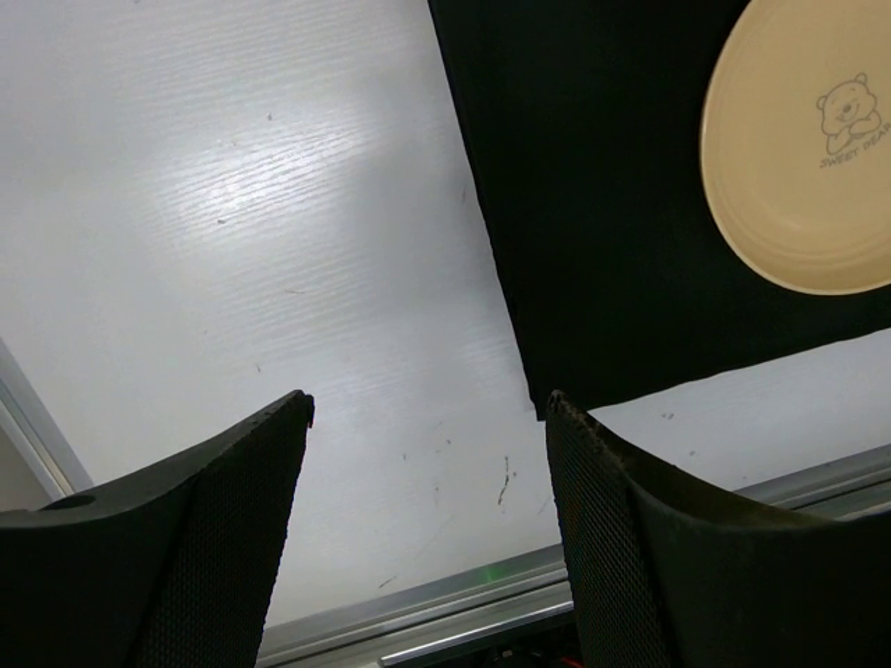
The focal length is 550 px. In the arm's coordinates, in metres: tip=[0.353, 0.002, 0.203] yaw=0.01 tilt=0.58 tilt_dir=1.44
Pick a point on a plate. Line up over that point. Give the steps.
Plate: at (797, 114)
Going straight down, the gripper lands at: (408, 270)
Gap right in the image ≈ 0.223 m
Gap up in the image ≈ 0.092 m
Image right, in the arm's axes = (cos(yaw), sin(yaw)) = (cos(0.01), sin(0.01)) = (1.000, 0.010)
Image up, in the arm's axes = (-sin(yaw), cos(yaw)) = (-0.010, 1.000)
Move = gap right × image right + gap up × image up = 0.223 × (1.000, 0.010) + 0.092 × (-0.010, 1.000) = (0.222, 0.094) m
Goal = tip + move = (0.353, 0.002) + (0.222, 0.094) = (0.575, 0.096) m
Distance to move = √(0.222² + 0.094²) = 0.241 m
Lined up to begin with (within 0.02 m)? 0.241 ≥ 0.02, so no
